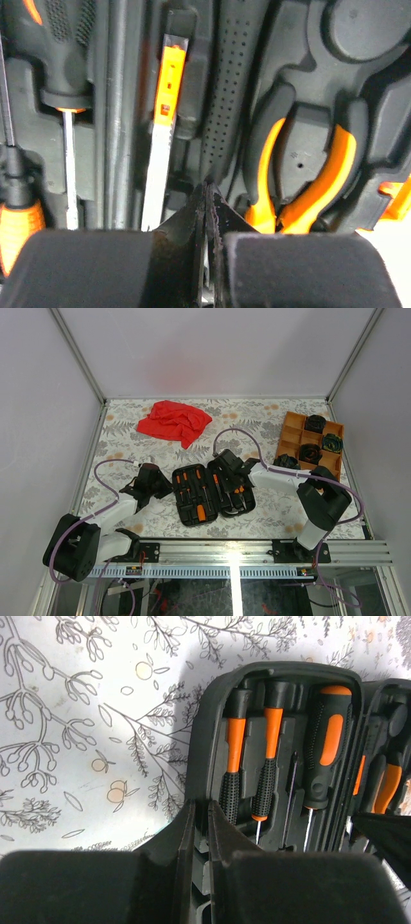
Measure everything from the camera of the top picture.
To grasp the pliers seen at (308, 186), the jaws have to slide right.
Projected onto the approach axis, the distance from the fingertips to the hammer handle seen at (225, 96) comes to 1.9 cm.
